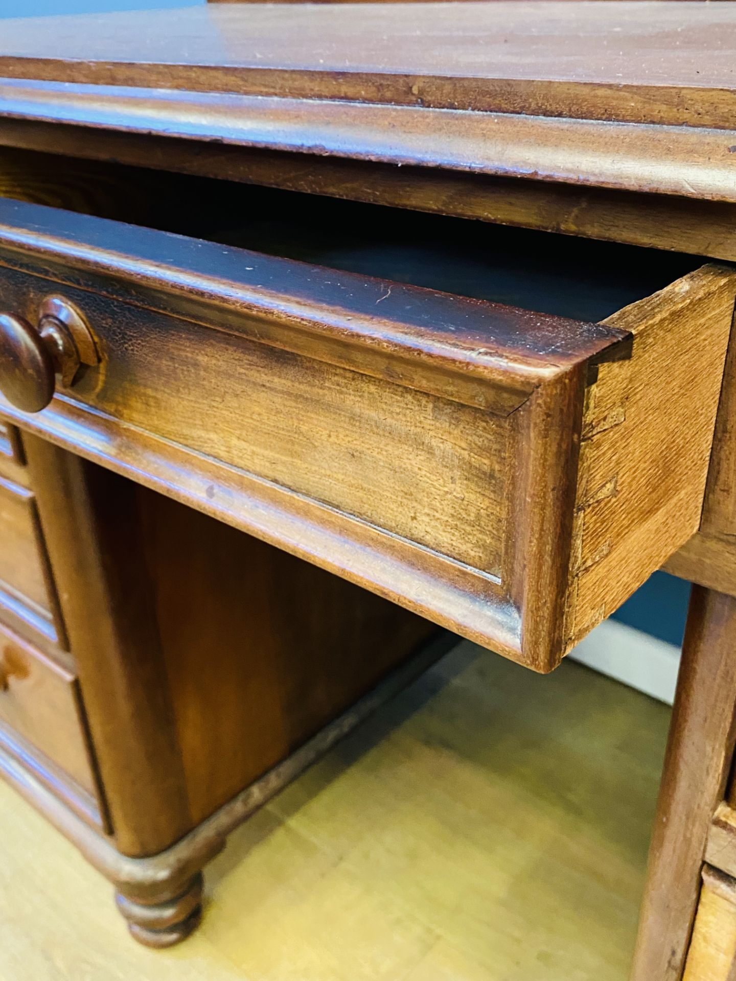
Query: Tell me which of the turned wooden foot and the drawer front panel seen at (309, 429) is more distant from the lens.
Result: The turned wooden foot sits farther back.
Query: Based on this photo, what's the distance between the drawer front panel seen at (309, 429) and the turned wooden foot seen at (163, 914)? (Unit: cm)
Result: I get 62.9 cm.
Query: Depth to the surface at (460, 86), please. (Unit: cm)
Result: I'd say 79.5 cm.
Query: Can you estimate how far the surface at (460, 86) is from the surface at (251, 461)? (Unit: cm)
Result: Just about 26.5 cm.
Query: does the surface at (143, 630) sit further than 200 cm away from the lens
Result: No
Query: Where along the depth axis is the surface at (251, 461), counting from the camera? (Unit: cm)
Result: I'd say 82.7 cm.
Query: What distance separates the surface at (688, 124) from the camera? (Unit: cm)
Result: Depth: 75.0 cm.
